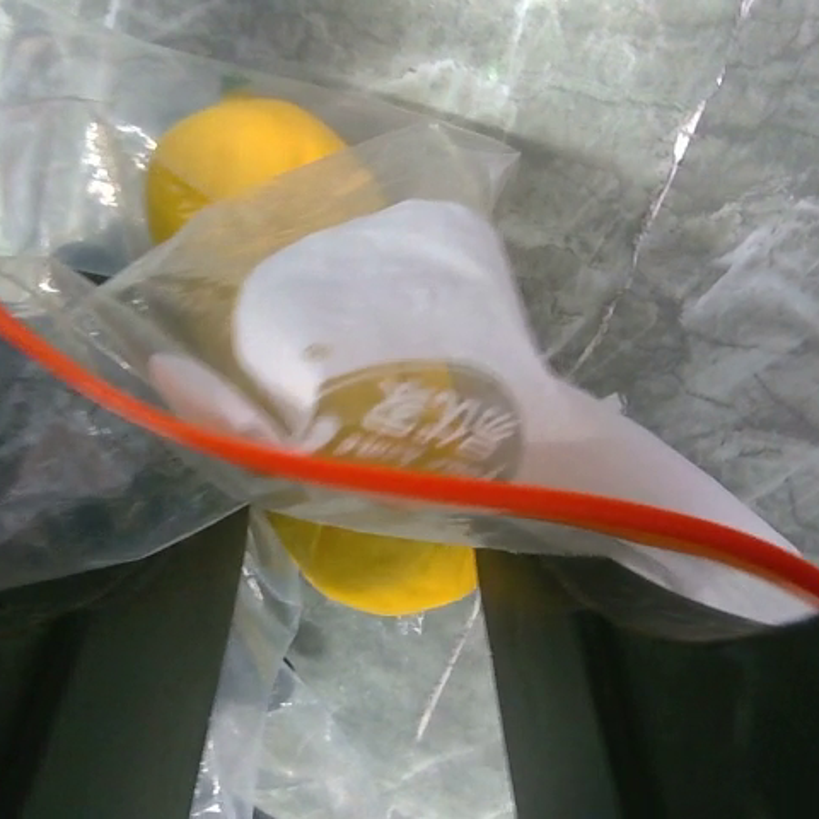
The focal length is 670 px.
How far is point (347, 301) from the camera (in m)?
0.106
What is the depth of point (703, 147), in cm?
12.1
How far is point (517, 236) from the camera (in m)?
0.141
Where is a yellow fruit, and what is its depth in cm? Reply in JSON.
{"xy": [243, 140], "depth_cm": 12.8}
